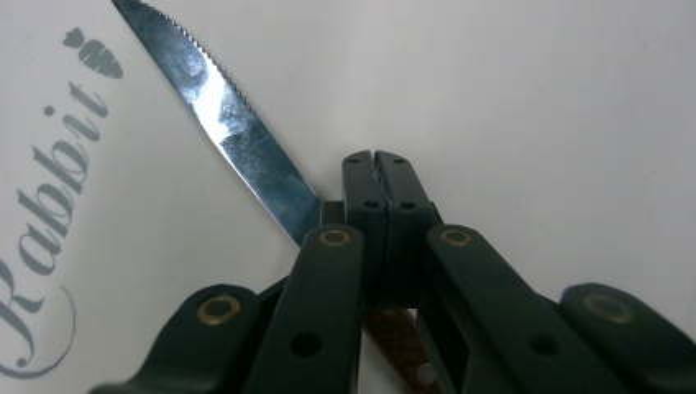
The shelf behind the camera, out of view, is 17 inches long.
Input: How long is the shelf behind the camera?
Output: The shelf behind the camera is 17 inches long.
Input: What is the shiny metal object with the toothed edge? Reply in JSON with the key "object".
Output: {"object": "knife"}
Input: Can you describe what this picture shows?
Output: A dark robotic gripper is positioned over a serrated knife with a brown handle, which lies on a pale surface printed with the word "Rabbit" and a small carrot.
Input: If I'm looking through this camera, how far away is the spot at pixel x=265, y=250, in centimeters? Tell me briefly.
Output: From the viewpoint of this photo, the spot at pixel x=265, y=250 is 10.5 centimeters away.
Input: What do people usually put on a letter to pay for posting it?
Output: A postage stamp
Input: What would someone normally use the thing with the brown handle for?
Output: It is normally used for cutting food, such as steak.
